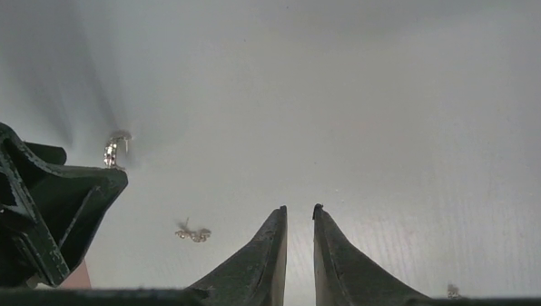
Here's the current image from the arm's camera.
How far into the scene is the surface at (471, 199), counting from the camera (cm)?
Looks like 22.2 cm.

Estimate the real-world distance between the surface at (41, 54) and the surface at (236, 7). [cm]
15.4 cm

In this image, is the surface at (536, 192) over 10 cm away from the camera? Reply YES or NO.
YES

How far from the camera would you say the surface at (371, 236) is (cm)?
It's roughly 24.9 cm from the lens.

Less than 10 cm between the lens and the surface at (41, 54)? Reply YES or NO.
NO

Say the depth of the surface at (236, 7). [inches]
9.4 in, roughly.

